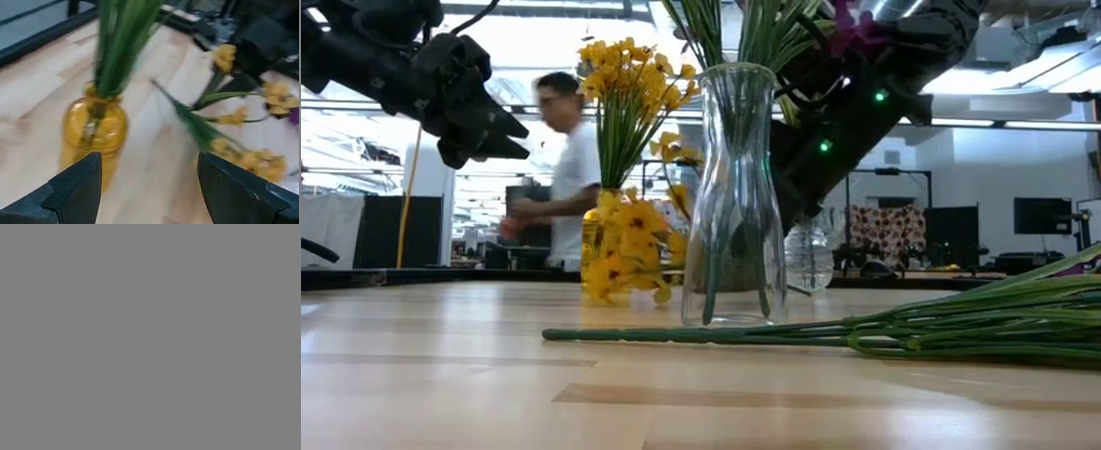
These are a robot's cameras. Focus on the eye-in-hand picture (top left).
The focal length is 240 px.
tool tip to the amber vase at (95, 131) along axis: 96 mm
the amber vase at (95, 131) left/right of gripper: left
